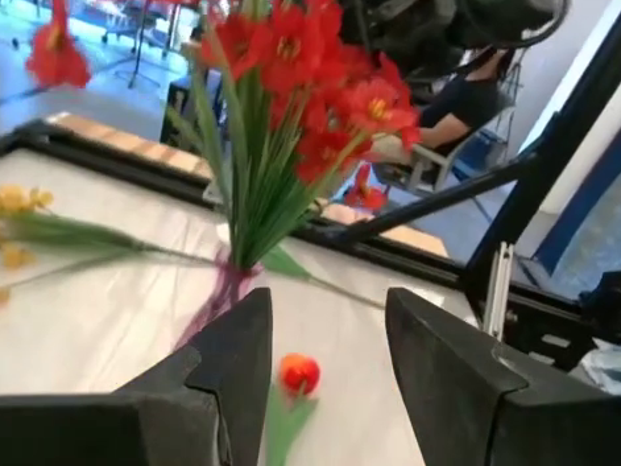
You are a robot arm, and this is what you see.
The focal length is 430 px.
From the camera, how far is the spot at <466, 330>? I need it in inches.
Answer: 3.2 in
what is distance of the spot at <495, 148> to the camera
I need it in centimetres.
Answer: 416.5 cm
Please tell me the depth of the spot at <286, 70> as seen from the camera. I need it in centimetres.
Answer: 20.1 cm
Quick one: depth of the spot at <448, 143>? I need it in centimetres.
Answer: 229.0 cm
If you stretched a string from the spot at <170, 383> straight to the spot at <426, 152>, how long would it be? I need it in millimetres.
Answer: 2395 mm
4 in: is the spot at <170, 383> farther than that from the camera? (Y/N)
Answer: N
